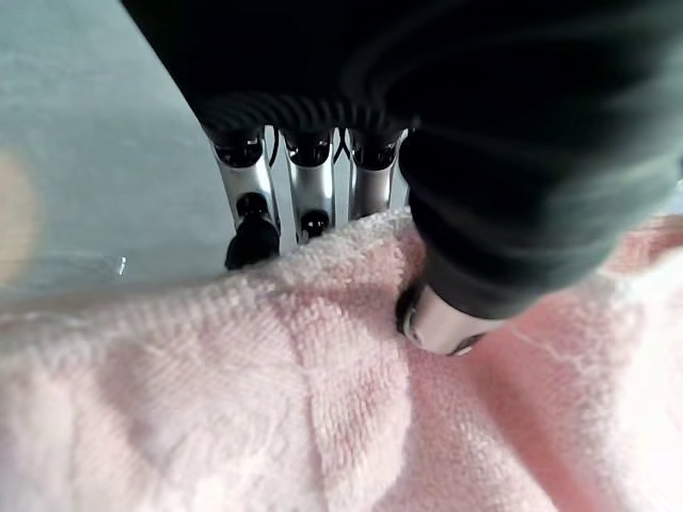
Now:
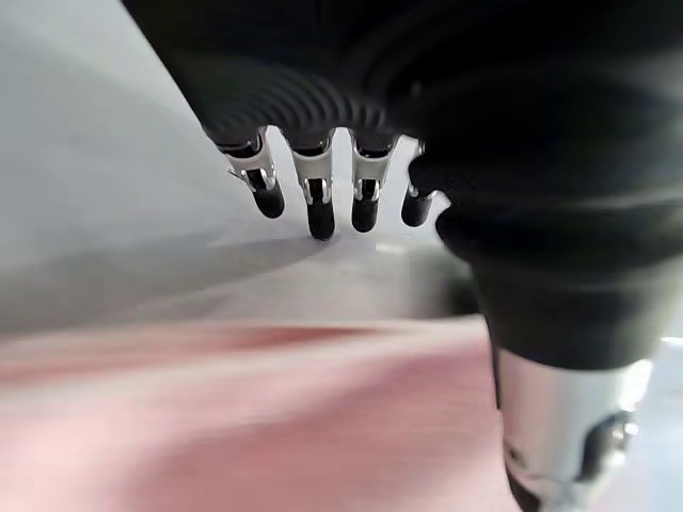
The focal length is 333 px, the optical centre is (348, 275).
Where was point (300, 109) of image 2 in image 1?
on the gripper
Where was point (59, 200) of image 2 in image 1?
hidden
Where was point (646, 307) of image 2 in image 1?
on the gripper
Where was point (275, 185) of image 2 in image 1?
moved
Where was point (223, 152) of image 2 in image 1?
on the gripper
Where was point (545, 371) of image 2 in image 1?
on the gripper
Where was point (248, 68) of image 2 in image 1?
on the gripper
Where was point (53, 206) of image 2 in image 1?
hidden
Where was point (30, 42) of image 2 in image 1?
out of view
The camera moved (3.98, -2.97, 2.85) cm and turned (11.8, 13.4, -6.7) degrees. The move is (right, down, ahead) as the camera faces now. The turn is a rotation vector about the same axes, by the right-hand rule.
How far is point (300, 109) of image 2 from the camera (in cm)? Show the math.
Same point in image 1: it moves with the camera, so can't triangulate
Estimated depth ≈ 8.1 cm
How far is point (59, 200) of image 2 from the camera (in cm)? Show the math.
Same point in image 1: hidden, so can't triangulate
Estimated depth ≈ 18.3 cm
